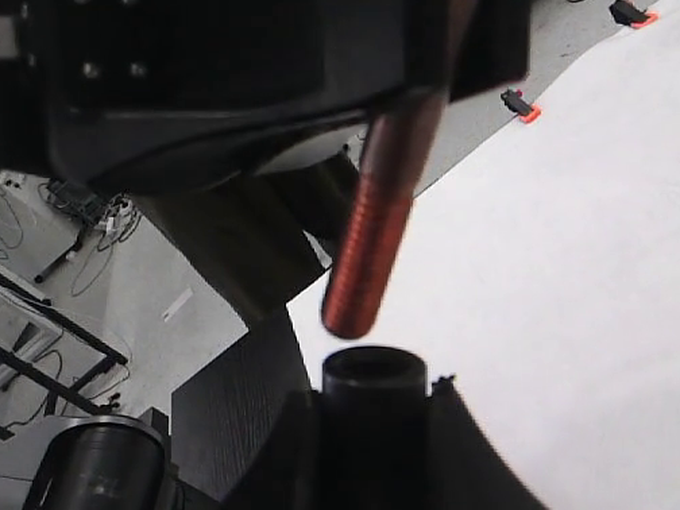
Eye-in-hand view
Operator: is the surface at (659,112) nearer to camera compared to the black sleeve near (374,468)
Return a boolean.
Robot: False
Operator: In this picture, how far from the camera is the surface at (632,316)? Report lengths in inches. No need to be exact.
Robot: 16
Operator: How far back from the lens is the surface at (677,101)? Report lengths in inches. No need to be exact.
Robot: 20
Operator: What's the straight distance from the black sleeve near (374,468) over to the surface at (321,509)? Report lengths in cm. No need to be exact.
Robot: 2
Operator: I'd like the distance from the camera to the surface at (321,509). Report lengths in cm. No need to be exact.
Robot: 9
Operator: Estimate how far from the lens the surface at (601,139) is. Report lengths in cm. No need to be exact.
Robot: 53
